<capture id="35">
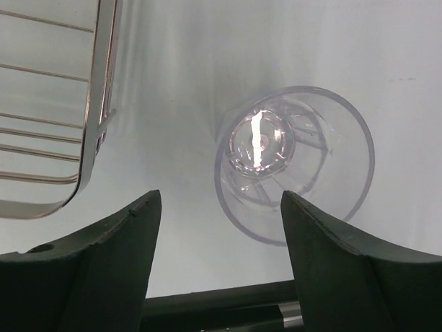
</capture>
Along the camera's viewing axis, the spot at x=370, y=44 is 218 millimeters out.
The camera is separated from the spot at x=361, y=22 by 213 millimeters.
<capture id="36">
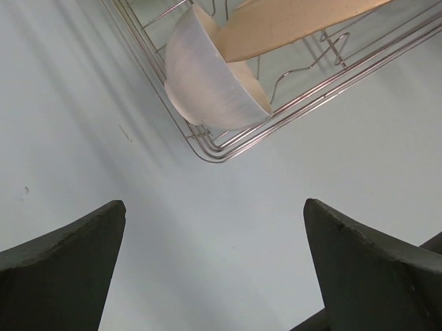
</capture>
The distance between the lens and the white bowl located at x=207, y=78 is 232 millimeters.
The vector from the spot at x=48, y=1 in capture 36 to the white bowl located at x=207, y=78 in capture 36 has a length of 267 millimeters.
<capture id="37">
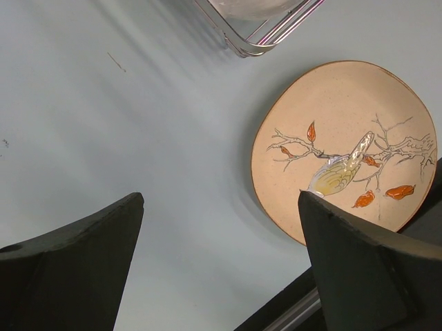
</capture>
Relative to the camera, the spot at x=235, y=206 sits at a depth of 297 millimeters.
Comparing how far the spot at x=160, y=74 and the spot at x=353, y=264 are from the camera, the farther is the spot at x=160, y=74.
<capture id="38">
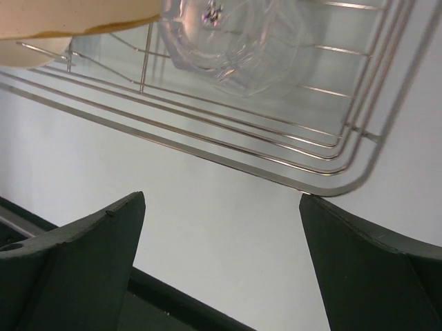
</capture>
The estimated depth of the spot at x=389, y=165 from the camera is 217 millimeters.
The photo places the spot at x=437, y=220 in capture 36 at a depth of 374 millimeters.
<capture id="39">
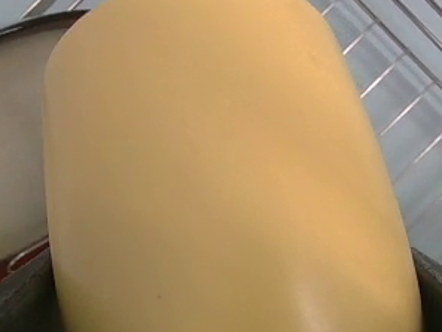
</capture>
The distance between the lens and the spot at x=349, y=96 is 123 millimeters.
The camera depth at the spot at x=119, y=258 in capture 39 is 100 millimeters.
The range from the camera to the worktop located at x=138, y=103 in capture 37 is 272 millimeters.
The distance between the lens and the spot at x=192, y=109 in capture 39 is 106 millimeters.
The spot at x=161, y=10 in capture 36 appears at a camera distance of 362 millimeters.
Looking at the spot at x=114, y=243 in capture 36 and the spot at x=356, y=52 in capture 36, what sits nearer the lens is the spot at x=114, y=243 in capture 36.
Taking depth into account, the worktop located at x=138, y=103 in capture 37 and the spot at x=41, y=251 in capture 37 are 221 millimeters apart.
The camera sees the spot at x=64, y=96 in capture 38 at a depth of 358 millimeters.
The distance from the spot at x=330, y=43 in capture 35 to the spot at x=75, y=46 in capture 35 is 188 millimeters.
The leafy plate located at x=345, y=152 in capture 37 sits 299 millimeters from the camera.
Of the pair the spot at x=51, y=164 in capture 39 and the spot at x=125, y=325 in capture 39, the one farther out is the spot at x=51, y=164 in capture 39.
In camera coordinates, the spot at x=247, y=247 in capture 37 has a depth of 305 millimeters.
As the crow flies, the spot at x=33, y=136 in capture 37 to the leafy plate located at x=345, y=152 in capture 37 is 327 millimeters.
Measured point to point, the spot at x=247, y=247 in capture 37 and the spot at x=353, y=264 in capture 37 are 224 millimeters apart.
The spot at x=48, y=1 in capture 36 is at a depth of 362 millimeters.
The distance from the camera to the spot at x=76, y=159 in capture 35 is 216 millimeters.
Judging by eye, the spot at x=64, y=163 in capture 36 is 363 millimeters from the camera.
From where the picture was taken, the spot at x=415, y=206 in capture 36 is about 373 millimeters away.
